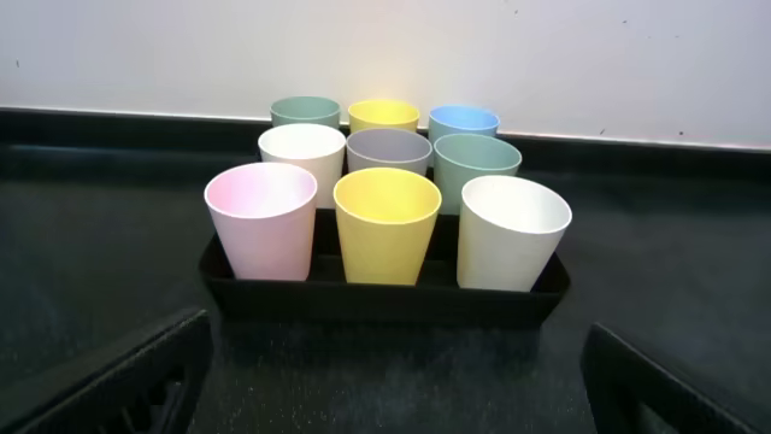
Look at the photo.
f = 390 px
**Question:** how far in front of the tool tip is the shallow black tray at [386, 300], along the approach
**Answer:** About 14.9 centimetres.

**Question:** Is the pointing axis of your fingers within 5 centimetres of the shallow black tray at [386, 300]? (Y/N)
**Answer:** N.

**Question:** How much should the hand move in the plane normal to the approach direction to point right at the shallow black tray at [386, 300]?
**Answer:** 0.4 centimetres left / 10.0 centimetres down.

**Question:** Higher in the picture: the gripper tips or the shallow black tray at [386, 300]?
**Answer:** The shallow black tray at [386, 300].

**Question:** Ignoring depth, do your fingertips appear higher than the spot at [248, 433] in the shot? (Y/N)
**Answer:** Y.

